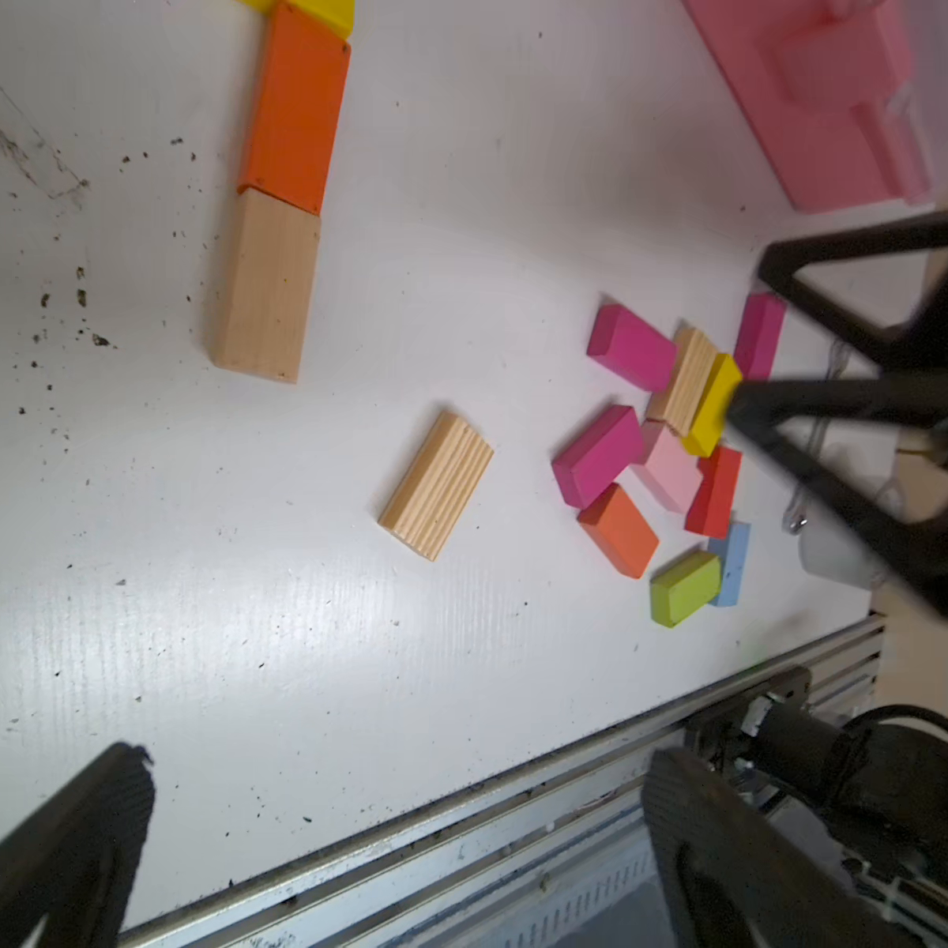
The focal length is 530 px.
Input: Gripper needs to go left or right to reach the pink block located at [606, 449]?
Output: right
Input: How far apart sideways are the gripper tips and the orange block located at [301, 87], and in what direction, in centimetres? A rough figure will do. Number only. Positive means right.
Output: -4
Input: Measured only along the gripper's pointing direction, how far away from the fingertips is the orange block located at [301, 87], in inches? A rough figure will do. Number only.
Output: 6
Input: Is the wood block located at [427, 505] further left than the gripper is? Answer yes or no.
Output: no
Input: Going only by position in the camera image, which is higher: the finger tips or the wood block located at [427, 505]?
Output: the wood block located at [427, 505]
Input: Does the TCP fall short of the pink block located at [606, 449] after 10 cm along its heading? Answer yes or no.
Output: yes
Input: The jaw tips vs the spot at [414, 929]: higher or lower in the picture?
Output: higher
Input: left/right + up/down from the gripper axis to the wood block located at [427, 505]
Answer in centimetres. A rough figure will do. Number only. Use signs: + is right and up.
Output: 1, -4
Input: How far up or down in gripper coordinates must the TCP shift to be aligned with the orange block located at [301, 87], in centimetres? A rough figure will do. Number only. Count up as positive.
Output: 12
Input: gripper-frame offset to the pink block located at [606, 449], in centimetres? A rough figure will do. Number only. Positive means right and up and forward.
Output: 12, -4, 21
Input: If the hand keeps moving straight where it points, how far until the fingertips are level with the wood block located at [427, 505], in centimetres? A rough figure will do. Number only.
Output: 15
